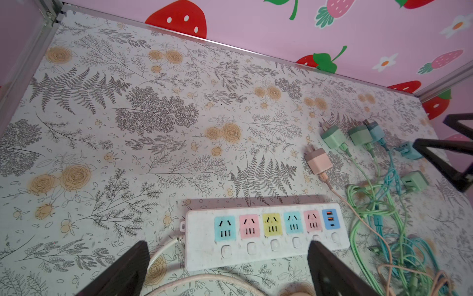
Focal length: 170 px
After mirroring the image left-to-right, which would appear higher, the plug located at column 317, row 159 or the white power strip?
the plug
In a mirrored copy of the camera image, which side of the plug would the white power strip appear on: right or left?
right
If the white power strip were packed so it is in the same image column as the plug, would that mean pushing it right?
yes
With only a small cloth at hand, which would be harder to cover completely, the plug or the white power strip?
the white power strip
If the photo is cropped starting at the lower edge, would the white power strip be removed before the plug?
yes
If a gripper is opened to exactly fit the white power strip and then used on the plug, would the opening be too narrow or too wide?
too wide
